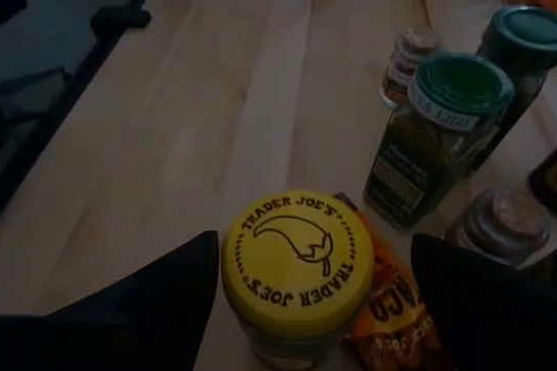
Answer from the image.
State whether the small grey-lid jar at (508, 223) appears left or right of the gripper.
right
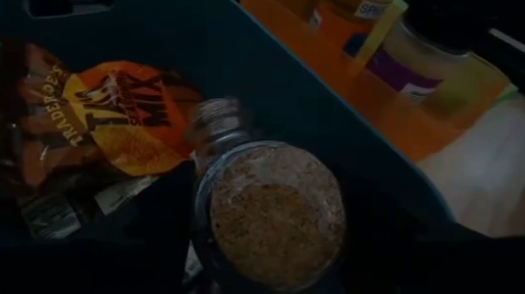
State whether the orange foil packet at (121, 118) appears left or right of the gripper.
left
